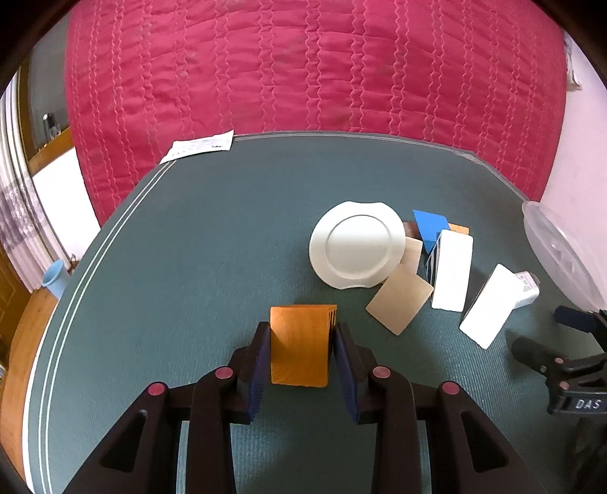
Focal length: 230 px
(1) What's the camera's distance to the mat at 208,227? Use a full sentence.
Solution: From where the picture was taken, the mat at 208,227 is about 21.4 cm away.
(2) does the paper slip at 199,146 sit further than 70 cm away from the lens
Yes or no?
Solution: no
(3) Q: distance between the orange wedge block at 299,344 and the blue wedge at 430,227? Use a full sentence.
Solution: The 3D distance between the orange wedge block at 299,344 and the blue wedge at 430,227 comes to 13.3 cm.
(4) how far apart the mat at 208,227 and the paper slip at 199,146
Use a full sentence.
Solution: The distance of the mat at 208,227 from the paper slip at 199,146 is about 28.8 cm.
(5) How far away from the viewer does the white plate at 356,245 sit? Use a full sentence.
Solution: The scene depth at the white plate at 356,245 is 14.8 cm.
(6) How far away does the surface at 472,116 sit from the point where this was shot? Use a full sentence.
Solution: The z-distance from the camera to the surface at 472,116 is 41.3 cm.
